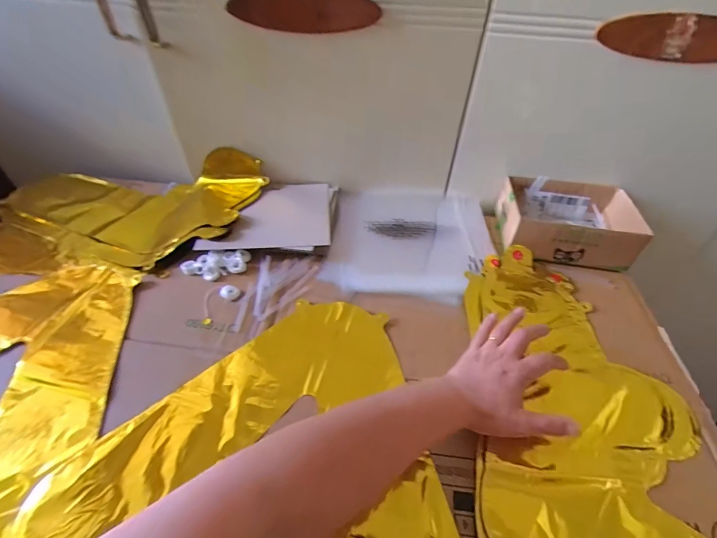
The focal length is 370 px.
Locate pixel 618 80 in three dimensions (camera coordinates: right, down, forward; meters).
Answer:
(0.415, -0.301, 0.583)

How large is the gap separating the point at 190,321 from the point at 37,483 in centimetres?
20.2

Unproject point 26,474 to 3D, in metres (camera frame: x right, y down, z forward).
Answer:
(-0.316, 0.196, 0.348)

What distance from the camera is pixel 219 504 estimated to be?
192mm

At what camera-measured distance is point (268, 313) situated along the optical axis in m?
0.480

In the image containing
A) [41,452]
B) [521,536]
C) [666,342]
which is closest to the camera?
[521,536]

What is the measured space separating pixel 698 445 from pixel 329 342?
1.330ft

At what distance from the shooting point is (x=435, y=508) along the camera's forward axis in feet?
1.091

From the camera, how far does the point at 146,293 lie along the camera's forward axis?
49.8 cm

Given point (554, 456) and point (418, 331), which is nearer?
point (554, 456)

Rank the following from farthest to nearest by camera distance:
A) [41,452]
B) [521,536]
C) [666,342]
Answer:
[666,342], [41,452], [521,536]

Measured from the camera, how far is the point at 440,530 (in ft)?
1.059

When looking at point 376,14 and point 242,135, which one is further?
point 242,135

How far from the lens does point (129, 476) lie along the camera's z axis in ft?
1.137

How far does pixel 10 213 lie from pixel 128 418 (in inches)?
22.74

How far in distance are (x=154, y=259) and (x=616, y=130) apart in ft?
2.474

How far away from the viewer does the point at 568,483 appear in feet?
1.136

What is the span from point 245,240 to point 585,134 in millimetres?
600

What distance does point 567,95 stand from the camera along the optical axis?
63.1 centimetres

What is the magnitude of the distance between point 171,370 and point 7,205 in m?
0.563

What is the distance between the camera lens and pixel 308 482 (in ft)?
0.721

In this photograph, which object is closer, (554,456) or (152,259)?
(554,456)

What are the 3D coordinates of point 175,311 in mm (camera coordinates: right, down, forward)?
(-237, 56, 473)
